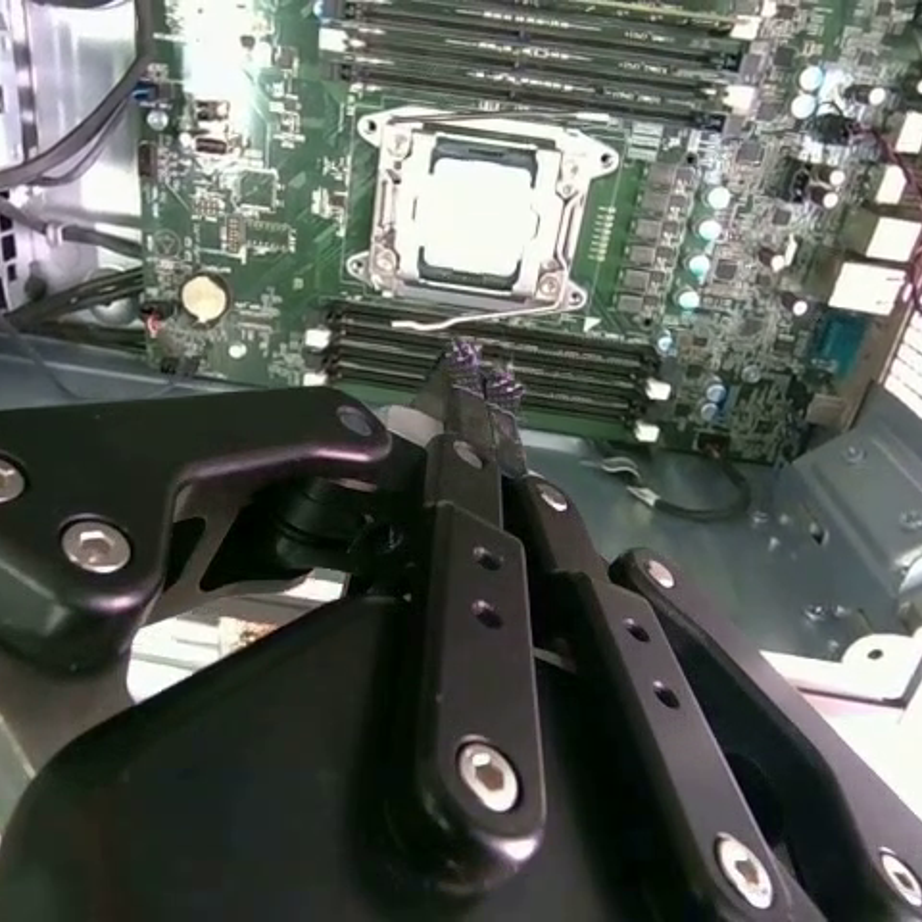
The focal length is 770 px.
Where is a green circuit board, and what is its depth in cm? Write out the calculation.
Pixel: (260, 164)
Endpoints: (145, 231), (840, 231)
Span in the image = 840 − 145 = 695 px
Actual span ≈ 28.7 cm
Distance from the camera = focal length × actual span / span in the image = 770 × 28.7 / 695 = 31.8 cm
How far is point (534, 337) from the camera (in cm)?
33.0
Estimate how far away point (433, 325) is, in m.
0.333
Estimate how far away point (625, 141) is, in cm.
29.3
